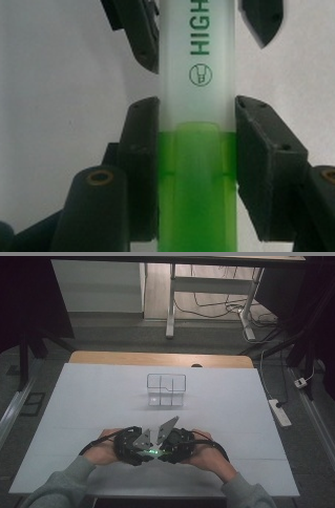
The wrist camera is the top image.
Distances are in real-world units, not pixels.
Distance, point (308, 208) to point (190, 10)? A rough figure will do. about 6 cm
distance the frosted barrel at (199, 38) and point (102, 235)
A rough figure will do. about 5 cm
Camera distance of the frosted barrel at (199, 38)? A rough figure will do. about 9 cm
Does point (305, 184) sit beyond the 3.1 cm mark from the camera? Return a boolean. true
